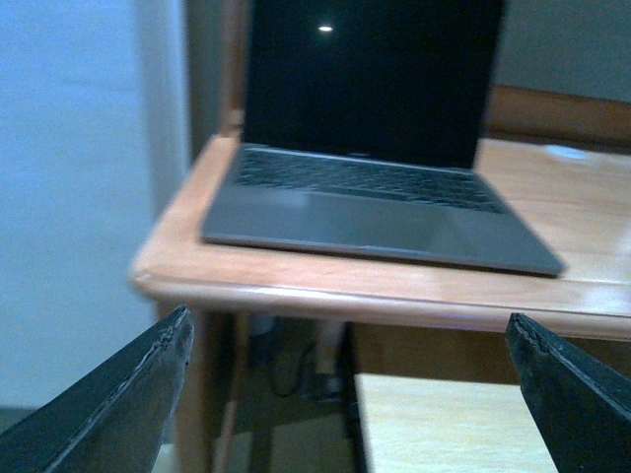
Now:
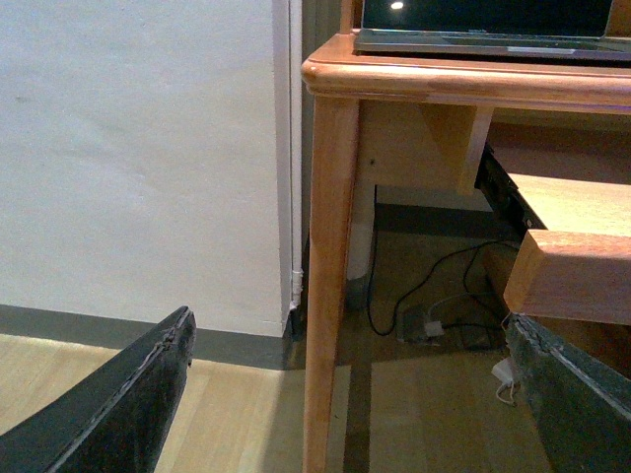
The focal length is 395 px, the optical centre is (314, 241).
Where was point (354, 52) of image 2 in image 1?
[201, 238]
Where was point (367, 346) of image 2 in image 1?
[270, 408]
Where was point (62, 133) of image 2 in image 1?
out of view
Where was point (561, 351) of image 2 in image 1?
on the gripper
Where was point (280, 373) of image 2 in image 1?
[175, 450]
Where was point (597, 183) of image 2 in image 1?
[445, 383]
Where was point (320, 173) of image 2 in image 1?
hidden
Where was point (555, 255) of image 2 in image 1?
out of view
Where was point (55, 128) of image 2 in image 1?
out of view
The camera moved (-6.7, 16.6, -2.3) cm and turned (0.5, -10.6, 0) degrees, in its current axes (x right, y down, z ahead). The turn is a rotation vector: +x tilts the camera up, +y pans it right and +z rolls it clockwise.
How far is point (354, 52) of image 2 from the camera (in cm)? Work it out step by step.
Match in image 1: (201, 238)
Lens distortion: small
Without the rotation = (201, 238) rotated by (-0.5, 10.6, 0) degrees = (277, 242)
Shift in y = 242 − 52 = 190 px
Pixels from centre = 242 − 241 = 1 px
Depth = (focal length × move down − pixels from centre × move ahead) ÷ shift = (395 × 16.6 − 1 × (-2.3)) ÷ 190 = (6557 − (-2.3)) ÷ 190 = 6559.3 ÷ 190 = 34.5 cm
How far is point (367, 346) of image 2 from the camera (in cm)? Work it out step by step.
Match in image 1: (270, 408)
Lens distortion: small
Without the rotation = (270, 408) rotated by (-0.5, 10.6, 0) degrees = (343, 412)
Shift in y = 412 − 346 = 66 px
Pixels from centre = 412 − 241 = 171 px
Depth = (focal length × move down − pixels from centre × move ahead) ÷ shift = (395 × 16.6 − 171 × (-2.3)) ÷ 66 = (6557 − (-393.3)) ÷ 66 = 6950.3 ÷ 66 = 105.3 cm
